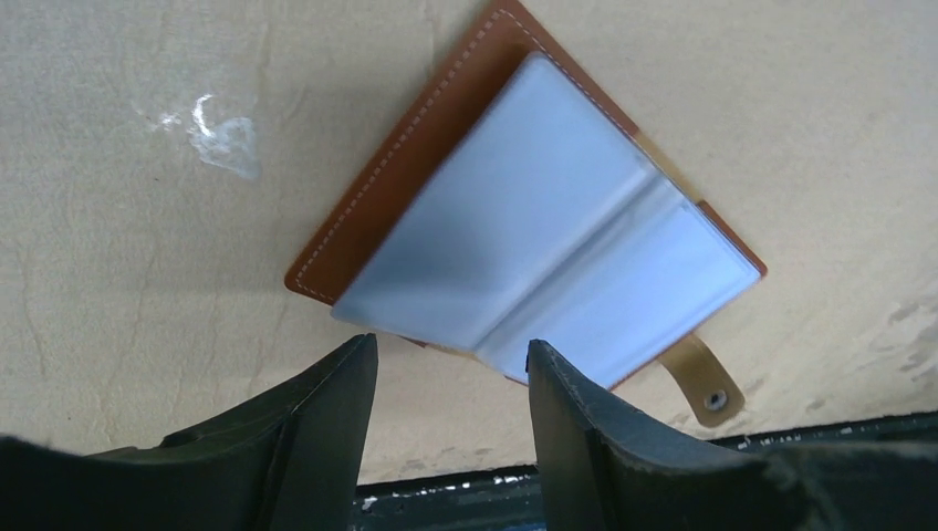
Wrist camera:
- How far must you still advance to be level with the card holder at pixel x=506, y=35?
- 41 millimetres
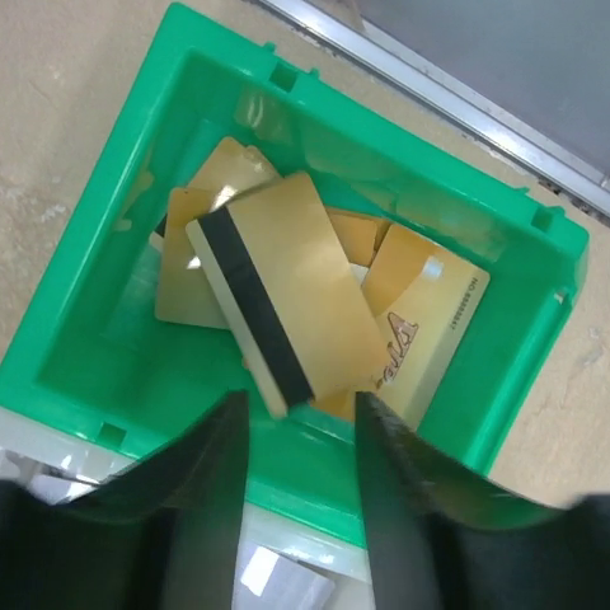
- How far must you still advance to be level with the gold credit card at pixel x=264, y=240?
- 84 millimetres
